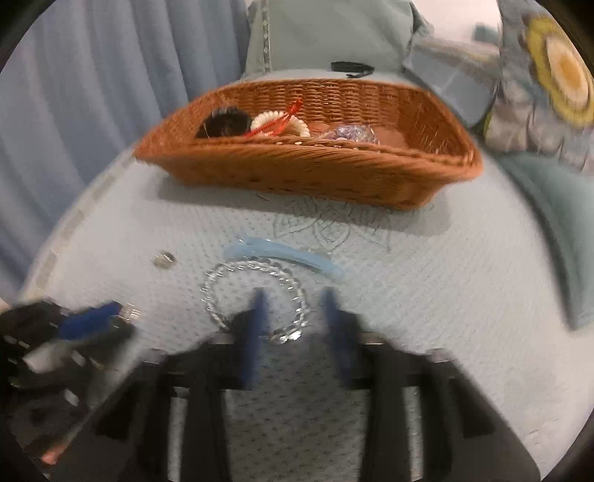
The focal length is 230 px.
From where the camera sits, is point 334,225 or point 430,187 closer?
point 430,187

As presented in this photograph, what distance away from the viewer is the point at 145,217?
7.65 inches

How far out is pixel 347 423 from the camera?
0.081 m

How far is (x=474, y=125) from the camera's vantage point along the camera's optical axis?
0.931ft

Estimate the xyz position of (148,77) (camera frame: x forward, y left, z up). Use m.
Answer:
(0.454, 0.451, 0.502)

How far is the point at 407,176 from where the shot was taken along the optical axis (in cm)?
11.4

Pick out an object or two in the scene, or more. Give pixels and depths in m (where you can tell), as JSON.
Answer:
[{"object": "wicker basket", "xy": [297, 167]}, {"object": "pale blue hair clip", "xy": [286, 254], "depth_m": 0.147}, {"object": "clear bead bracelet", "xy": [237, 274]}]

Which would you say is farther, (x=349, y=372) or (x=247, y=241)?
(x=247, y=241)

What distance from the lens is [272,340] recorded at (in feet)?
0.371

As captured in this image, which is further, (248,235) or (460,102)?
(460,102)

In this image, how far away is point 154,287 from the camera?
0.141 m

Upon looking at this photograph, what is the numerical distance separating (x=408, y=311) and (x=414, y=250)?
46 millimetres

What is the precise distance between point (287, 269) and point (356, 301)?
46 mm

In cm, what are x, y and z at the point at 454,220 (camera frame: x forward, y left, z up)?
(15.8, -13.3, 1.8)

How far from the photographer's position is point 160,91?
0.537 m

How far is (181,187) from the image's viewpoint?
0.215m

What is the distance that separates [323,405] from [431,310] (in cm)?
8.1
